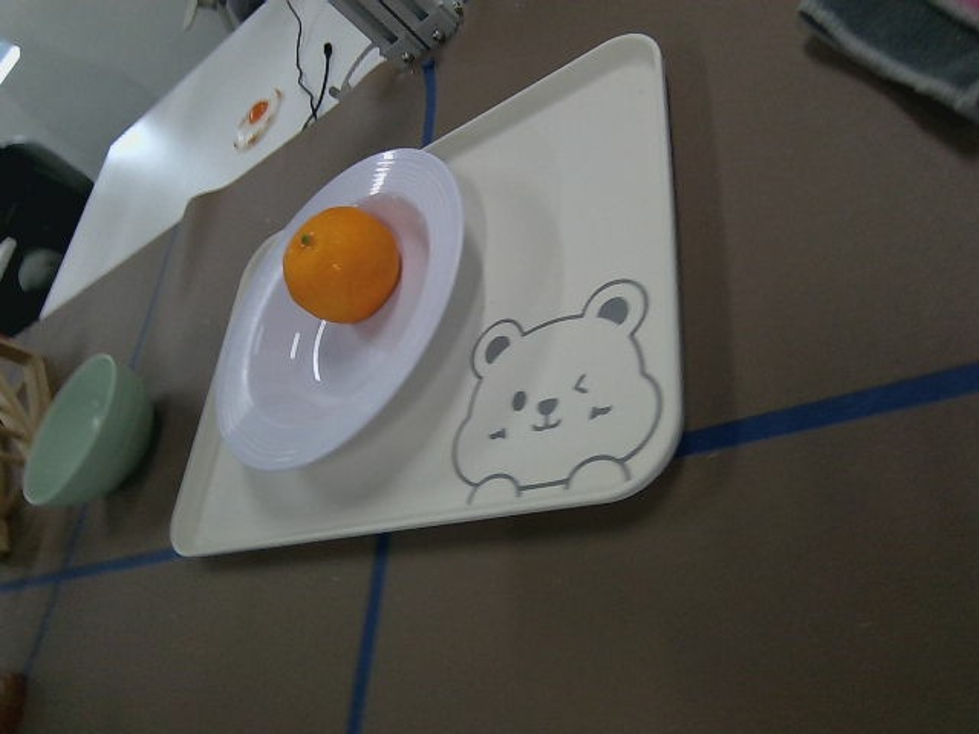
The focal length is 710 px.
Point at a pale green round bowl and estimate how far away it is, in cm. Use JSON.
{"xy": [83, 419], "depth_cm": 62.3}
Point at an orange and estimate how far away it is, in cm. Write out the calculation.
Pixel: (341, 260)
Endpoints: (314, 313), (371, 214)
Apparent span = sqrt((371 - 314)**2 + (313 - 214)**2) = 114 px
Physical span ~ 6.9 cm
Distance = focal length * physical span / apparent span = 710 * 6.9 / 114 = 43.0 cm
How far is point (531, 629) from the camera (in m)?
0.32
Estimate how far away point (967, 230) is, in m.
0.25
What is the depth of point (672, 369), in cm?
30.6
